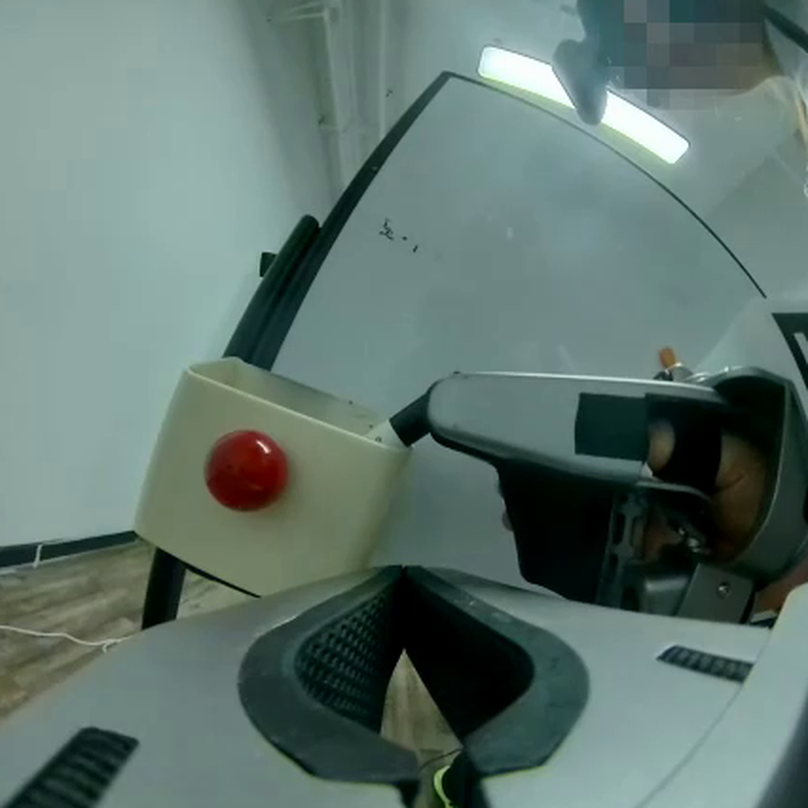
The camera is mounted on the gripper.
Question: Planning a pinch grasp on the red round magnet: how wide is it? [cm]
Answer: about 3.0 centimeters

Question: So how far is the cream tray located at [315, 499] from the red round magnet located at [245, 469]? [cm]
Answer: about 3.1 centimeters

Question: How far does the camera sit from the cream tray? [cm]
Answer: about 11.1 centimeters

